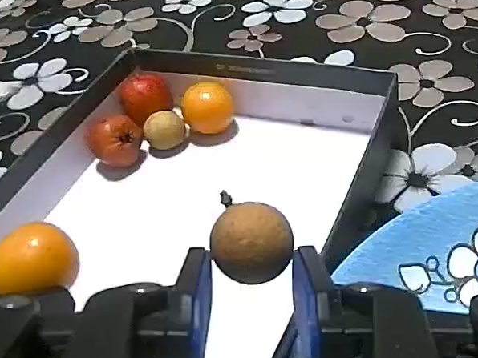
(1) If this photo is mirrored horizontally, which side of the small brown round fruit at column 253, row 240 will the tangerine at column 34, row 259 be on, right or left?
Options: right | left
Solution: right
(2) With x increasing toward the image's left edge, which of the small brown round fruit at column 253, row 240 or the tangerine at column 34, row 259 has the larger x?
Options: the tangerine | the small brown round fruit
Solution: the tangerine
